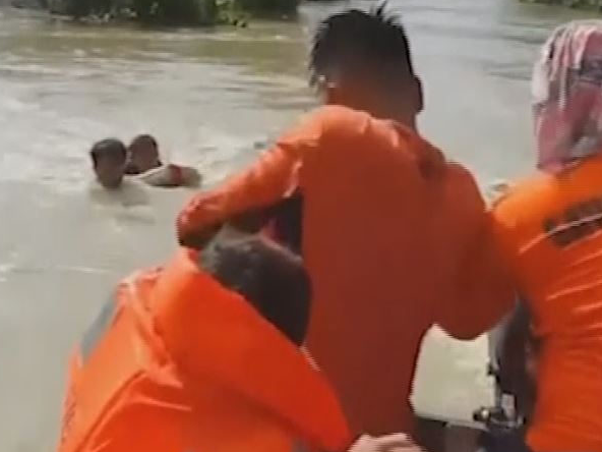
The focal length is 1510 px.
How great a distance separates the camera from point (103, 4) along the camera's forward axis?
29408mm

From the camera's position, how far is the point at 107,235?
856cm

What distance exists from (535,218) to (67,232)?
6.28 meters

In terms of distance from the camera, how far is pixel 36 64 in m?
18.7

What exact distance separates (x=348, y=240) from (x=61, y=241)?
5.64 meters

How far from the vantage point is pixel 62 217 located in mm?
8992

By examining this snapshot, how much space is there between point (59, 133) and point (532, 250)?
1010 cm

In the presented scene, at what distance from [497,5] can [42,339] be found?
4903 cm

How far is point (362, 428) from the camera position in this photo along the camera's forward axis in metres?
2.96

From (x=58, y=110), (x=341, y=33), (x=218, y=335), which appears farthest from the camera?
(x=58, y=110)

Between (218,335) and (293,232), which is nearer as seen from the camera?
(218,335)

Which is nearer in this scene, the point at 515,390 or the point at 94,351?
the point at 94,351

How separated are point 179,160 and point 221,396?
9689 millimetres

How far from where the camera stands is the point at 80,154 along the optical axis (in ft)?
37.2

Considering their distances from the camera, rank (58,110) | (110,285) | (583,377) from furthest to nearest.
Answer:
(58,110) → (110,285) → (583,377)

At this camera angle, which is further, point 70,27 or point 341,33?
point 70,27

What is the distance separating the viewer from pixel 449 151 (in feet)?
41.8

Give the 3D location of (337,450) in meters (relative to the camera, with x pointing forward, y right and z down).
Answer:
(2.05, 0.05, 0.30)

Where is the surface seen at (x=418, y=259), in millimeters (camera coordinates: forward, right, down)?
(2863, 219, 62)

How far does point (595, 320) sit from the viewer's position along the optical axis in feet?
8.00

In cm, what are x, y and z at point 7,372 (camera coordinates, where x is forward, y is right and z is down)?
(583, -114, 57)

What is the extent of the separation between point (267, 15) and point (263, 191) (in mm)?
32766

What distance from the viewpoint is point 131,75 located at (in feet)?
58.6
